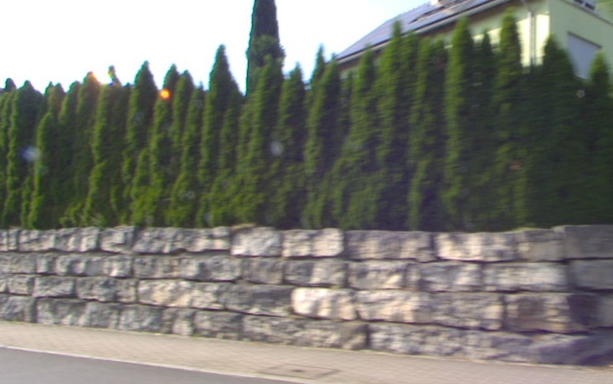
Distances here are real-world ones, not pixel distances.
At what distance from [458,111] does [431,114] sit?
1.59 feet

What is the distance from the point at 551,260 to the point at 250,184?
5.51m

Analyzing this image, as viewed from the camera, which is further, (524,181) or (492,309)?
(524,181)

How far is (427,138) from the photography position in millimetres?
9580

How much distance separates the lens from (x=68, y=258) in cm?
1342

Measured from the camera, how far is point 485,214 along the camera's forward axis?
29.0 feet

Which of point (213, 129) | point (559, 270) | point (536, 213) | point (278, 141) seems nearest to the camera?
point (559, 270)

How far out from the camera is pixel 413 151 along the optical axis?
31.7ft

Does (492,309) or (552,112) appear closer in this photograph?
(492,309)

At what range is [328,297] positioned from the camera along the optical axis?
31.0 ft

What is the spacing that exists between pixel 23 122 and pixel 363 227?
30.5 ft

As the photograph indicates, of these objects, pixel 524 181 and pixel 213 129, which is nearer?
pixel 524 181

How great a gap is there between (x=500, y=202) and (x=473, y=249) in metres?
0.85

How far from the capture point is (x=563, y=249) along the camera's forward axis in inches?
314

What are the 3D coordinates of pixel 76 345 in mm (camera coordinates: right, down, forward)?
(-3498, 2300, 10201)

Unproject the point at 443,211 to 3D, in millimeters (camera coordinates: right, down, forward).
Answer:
(2084, 270, 9262)

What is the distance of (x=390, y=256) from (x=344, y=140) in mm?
2200

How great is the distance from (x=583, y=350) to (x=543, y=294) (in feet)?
2.88

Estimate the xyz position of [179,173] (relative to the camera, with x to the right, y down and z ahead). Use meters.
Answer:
(-2.37, -0.32, 12.61)

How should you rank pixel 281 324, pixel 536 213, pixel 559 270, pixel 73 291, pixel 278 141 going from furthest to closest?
pixel 73 291
pixel 278 141
pixel 281 324
pixel 536 213
pixel 559 270

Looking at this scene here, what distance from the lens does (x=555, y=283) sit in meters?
7.62

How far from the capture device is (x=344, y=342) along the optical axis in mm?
8978

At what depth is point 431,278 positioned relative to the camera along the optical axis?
8.68 metres
